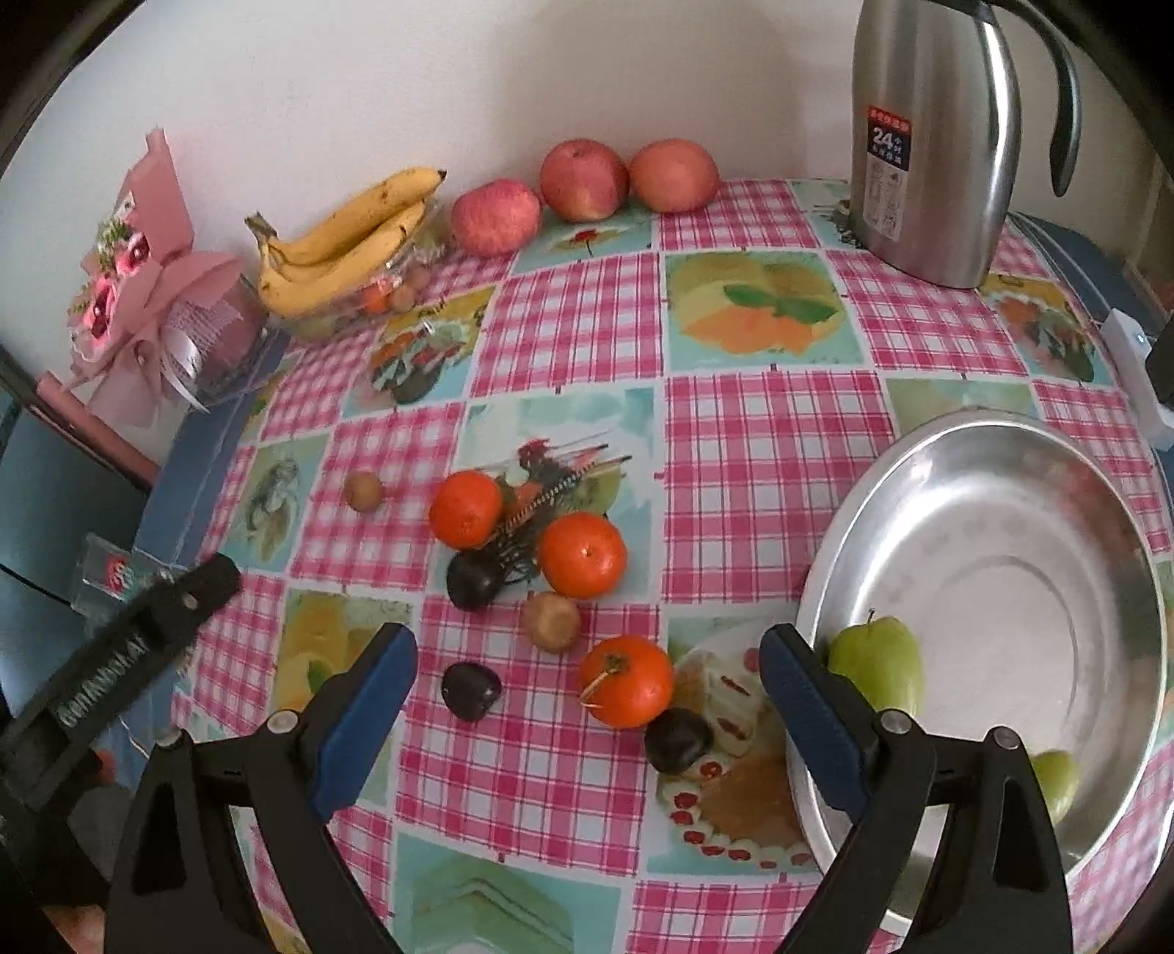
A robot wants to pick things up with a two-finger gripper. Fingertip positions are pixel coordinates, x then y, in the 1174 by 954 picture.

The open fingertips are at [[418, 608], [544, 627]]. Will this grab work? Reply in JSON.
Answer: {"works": false, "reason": "slips"}

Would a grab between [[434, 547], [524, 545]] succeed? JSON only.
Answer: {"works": true}

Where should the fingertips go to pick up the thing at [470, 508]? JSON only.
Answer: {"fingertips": [[440, 550], [520, 533]]}

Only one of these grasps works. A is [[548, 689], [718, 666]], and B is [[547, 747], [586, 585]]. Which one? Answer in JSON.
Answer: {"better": "A", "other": "slips"}

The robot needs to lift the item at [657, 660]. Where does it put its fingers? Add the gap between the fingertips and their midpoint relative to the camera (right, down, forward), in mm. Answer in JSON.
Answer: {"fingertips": [[567, 758], [718, 622]], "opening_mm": 83, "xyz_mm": [23, 74, 166]}

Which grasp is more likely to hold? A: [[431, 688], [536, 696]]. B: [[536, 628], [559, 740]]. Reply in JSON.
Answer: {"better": "A", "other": "misses"}

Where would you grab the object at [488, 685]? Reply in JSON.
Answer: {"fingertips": [[477, 743], [484, 641]]}

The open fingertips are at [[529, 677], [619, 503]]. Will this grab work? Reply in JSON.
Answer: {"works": true}

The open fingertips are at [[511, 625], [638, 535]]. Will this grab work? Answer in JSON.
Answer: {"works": true}

